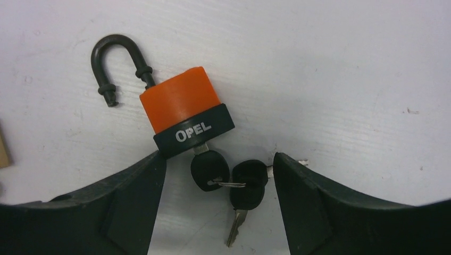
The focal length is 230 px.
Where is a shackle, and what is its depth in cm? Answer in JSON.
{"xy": [111, 40], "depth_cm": 13.6}
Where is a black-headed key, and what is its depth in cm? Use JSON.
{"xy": [210, 171], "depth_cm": 13.6}
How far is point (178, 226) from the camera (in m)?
0.154
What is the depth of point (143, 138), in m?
0.148
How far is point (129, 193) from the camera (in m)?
0.091
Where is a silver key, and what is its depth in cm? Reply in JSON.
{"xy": [240, 212], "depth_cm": 15.4}
